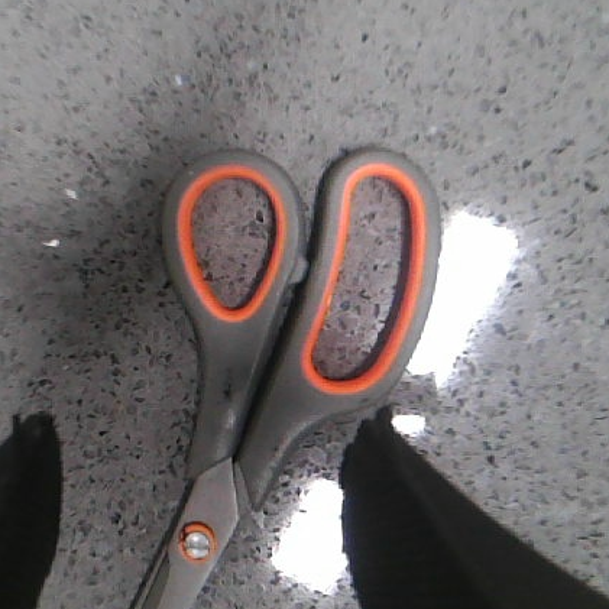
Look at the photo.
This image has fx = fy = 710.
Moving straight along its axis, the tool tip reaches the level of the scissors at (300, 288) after 8.8 cm.
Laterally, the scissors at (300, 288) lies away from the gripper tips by 2.8 cm right.
